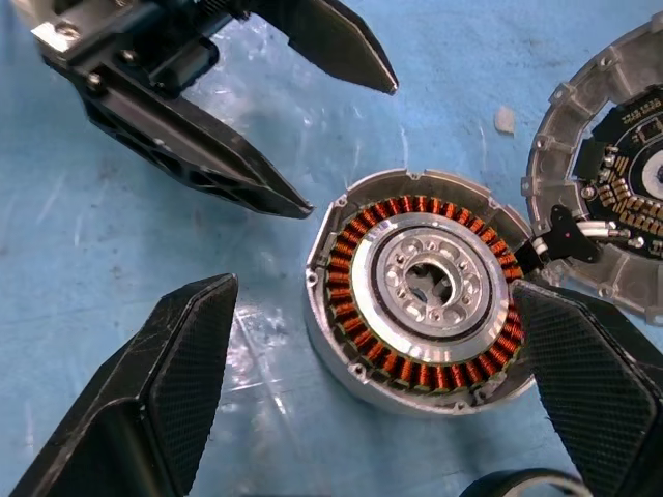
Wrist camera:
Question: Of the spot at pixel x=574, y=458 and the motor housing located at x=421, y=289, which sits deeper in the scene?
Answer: The motor housing located at x=421, y=289, I'd say.

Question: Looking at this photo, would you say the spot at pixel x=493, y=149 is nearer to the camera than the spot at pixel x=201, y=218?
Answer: No

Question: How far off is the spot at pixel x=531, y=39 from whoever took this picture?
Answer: Close to 274 millimetres.

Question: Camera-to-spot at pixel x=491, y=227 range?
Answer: I'd estimate 166 millimetres.

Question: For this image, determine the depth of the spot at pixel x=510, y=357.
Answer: Depth: 139 millimetres.

